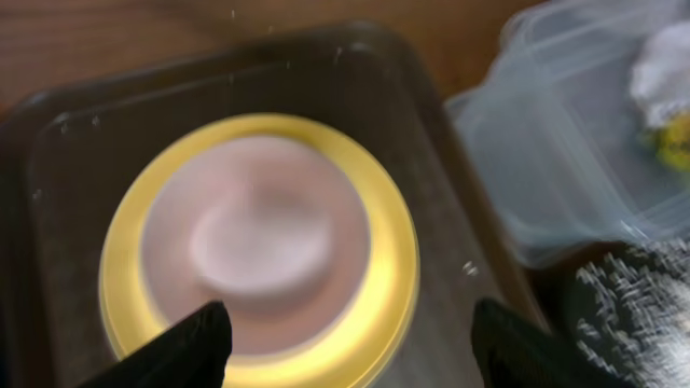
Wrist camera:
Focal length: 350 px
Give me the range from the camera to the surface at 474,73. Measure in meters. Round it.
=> Close to 0.30 m.
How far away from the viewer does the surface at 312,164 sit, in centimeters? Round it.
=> About 24 cm.
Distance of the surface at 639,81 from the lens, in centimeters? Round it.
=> Roughly 30 cm from the viewpoint.
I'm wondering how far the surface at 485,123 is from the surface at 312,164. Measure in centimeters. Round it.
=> Somewhere around 14 cm.
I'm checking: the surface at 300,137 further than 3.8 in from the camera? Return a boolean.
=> true
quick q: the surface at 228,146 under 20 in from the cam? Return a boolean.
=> true
